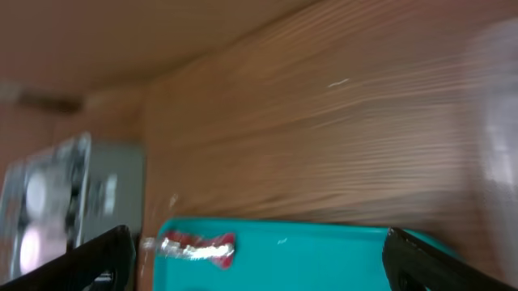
Query: Figure out the three-component gripper-frame offset to the teal tray at pixel (294, 255). Give it in cm. A rough figure will do. Leave out the unit. Use signs: + is right and down and forward.
Result: (4, 18, 16)
